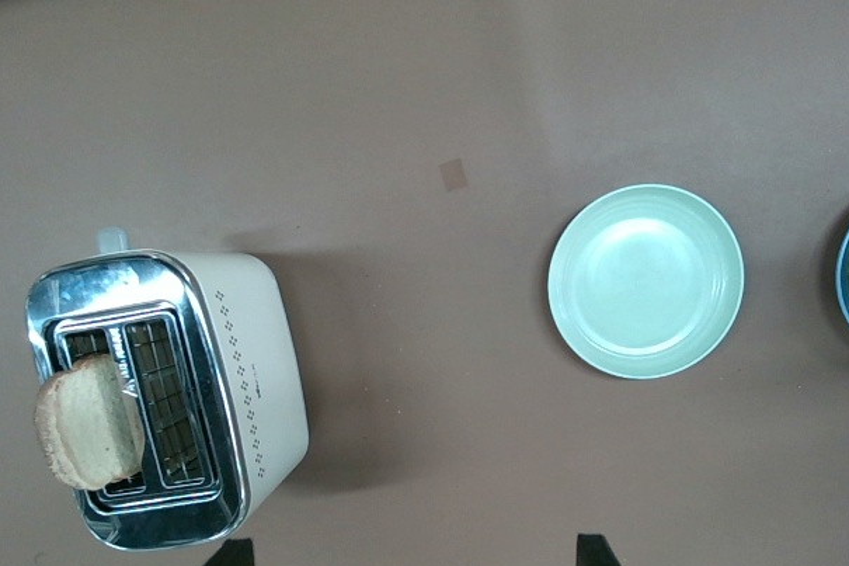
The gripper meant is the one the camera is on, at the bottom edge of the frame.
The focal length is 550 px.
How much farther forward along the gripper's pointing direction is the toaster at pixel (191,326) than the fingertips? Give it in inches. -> 10.4 inches
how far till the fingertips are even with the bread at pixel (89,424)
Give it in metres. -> 0.256 metres
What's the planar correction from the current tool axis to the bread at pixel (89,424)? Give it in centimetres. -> 27.5 centimetres to the left, 2.4 centimetres down
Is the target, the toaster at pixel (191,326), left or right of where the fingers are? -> Left
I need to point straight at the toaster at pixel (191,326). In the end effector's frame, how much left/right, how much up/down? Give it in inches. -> 7.7 inches to the left, 2.1 inches up
